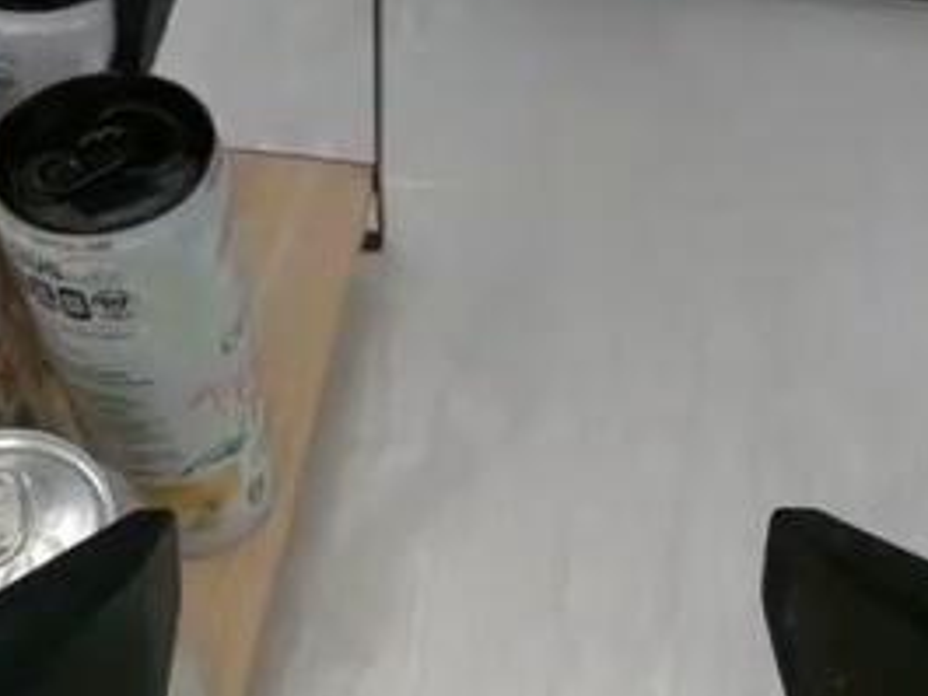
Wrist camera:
Before I do anything, I need to know how wide the black-topped can located at x=106, y=155 is. Answer in centimetres.
5.2 centimeters
Say the depth of the black-topped can located at x=106, y=155. Answer in centimetres.
26.2 centimeters
